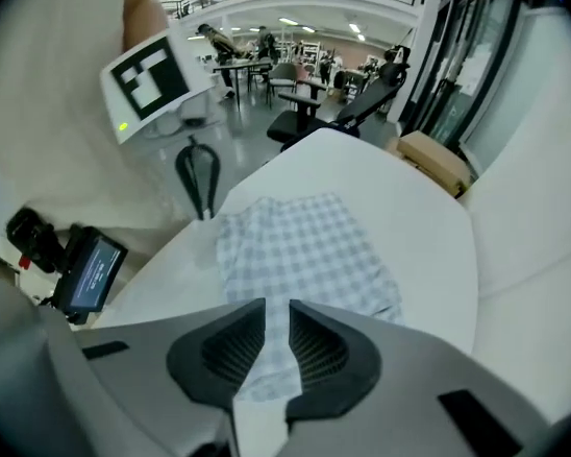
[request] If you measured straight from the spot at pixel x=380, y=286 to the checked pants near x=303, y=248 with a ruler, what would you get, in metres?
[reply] 0.132 metres
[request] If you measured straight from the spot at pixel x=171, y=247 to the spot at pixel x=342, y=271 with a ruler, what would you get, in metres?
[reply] 0.267 metres
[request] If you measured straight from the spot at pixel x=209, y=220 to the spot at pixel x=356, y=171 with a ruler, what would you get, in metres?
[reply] 0.353 metres
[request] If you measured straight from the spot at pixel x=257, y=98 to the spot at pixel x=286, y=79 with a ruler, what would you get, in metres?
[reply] 0.970 metres
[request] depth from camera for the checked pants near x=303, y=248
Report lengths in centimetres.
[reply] 23.8 centimetres
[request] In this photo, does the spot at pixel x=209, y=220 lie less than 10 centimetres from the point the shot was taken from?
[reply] No
